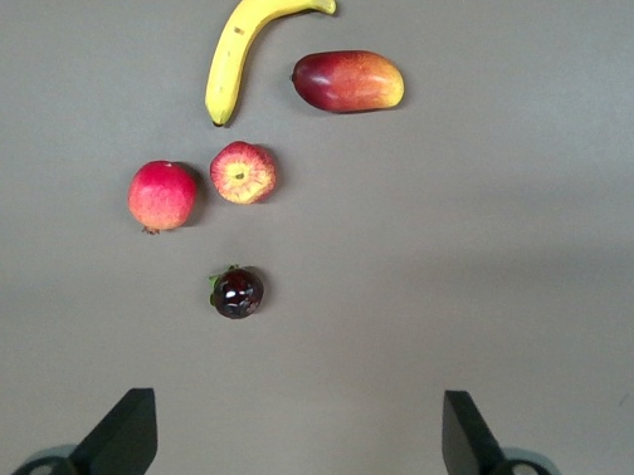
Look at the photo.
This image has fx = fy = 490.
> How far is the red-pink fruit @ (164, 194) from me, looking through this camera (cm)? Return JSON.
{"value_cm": 53.9}
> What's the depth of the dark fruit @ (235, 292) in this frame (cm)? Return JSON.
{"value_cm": 57.2}
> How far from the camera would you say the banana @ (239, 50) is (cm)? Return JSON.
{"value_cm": 53.7}
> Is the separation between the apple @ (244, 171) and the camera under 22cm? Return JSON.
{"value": false}
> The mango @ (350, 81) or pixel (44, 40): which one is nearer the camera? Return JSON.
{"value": "mango @ (350, 81)"}
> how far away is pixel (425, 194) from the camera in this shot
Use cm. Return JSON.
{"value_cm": 57.9}
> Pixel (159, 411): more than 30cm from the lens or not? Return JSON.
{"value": true}
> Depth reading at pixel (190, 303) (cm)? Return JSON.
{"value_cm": 63.3}
